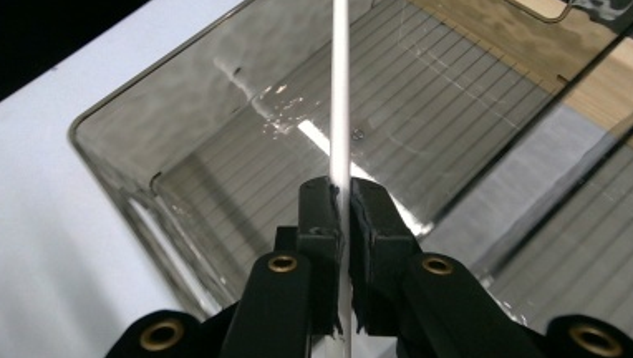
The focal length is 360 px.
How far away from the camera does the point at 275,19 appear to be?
22.4 centimetres

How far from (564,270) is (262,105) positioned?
0.21 meters

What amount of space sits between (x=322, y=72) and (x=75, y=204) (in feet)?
0.66

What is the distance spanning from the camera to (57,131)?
273 millimetres

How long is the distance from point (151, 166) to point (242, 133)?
0.211ft

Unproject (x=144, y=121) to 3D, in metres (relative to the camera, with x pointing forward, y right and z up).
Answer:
(0.207, -0.101, 0.033)

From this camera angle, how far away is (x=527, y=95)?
9.47 inches

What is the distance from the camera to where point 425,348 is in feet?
0.20

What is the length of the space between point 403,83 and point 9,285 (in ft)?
0.98

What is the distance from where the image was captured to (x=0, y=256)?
0.24 m

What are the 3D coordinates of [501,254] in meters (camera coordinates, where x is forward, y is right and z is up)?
(0.206, 0.104, -0.043)

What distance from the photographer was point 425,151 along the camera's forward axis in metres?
0.23

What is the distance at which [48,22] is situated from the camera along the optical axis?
1.013ft

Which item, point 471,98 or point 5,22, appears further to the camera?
point 5,22

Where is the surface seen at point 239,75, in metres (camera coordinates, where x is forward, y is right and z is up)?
(0.235, -0.051, 0.068)

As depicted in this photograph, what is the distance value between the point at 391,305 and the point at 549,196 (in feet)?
0.61

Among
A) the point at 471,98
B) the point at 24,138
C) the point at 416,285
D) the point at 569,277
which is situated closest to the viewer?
the point at 416,285

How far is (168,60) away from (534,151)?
0.22 metres

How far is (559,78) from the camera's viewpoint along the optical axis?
240mm

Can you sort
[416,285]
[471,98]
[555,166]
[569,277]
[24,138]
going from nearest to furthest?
[416,285]
[569,277]
[555,166]
[471,98]
[24,138]

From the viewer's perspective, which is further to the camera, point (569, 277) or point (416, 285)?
point (569, 277)

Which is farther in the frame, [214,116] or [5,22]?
[5,22]

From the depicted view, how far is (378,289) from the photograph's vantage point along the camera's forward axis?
76mm
